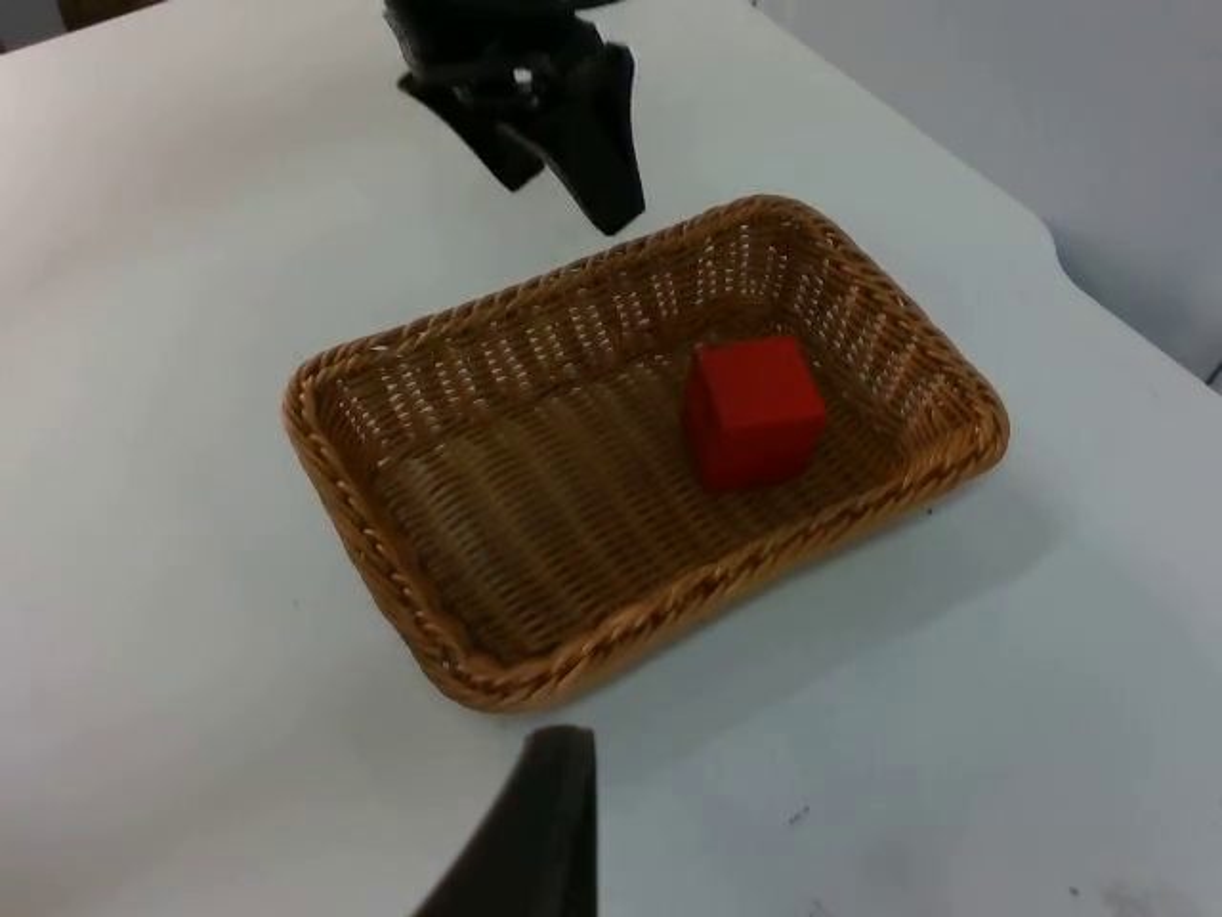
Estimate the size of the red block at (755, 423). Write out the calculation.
Real span ≈ 6.8 cm
Edge pixels: (743, 343), (765, 484)
Apparent span = √((765 - 743)² + (484 - 343)²) = 143 px
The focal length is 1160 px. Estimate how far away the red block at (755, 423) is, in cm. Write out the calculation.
Distance = focal length · real span / apparent span = 1160 · 6.8 / 143 = 55.2 cm
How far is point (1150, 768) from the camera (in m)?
0.509
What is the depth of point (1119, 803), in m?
0.498
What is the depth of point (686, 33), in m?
0.795
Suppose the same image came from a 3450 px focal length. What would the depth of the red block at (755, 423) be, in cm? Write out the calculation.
Distance = focal length · real span / apparent span = 3450 · 6.8 / 143 = 164.1 cm
